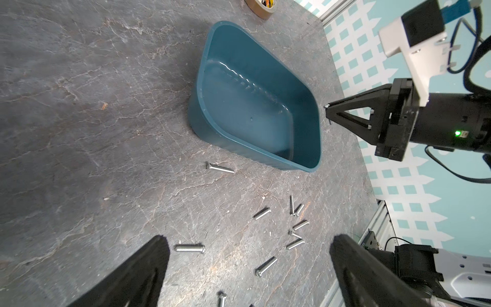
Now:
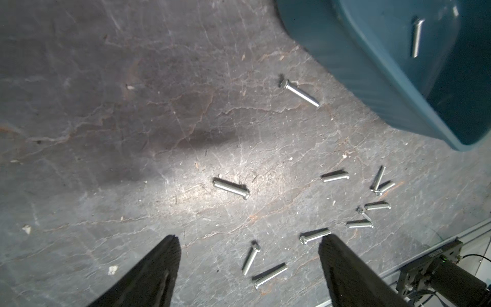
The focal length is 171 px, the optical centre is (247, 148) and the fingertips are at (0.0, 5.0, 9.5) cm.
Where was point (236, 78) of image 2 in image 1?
[178, 172]
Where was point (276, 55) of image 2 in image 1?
[200, 152]
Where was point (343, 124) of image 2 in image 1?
[254, 178]
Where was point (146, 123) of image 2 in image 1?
[118, 220]
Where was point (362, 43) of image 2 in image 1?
[236, 143]
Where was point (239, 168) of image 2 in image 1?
[192, 230]
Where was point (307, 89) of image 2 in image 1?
[224, 165]
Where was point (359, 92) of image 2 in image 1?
[253, 158]
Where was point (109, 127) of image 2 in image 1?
[89, 231]
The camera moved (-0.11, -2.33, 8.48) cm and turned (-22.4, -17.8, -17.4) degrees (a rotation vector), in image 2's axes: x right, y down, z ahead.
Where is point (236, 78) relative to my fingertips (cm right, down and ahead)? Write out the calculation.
Same point in image 1: (178, 172)
Lens distortion: small, but non-square pixels can throw off triangulation
Depth by eye ≈ 13.0 cm
Right of the camera ≈ -0.8 cm
Down from the camera ≈ -5.0 cm
From the fingertips = (right, down, depth) - fingertips = (-0.8, -5.0, 13.0) - (0.0, 5.0, 9.5) = (-0.8, -10.0, 3.5) cm
Would closing now pinch that exact spot? no
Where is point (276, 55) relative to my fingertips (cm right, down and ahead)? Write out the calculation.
Same point in image 1: (200, 152)
Lens distortion: small, but non-square pixels can throw off triangulation
Depth by eye ≈ 13.6 cm
Right of the camera ≈ 2.3 cm
Down from the camera ≈ -6.9 cm
From the fingertips = (right, down, depth) - fingertips = (2.3, -6.9, 13.6) - (0.0, 5.0, 9.5) = (2.3, -11.9, 4.1) cm
Would closing now pinch that exact spot? no
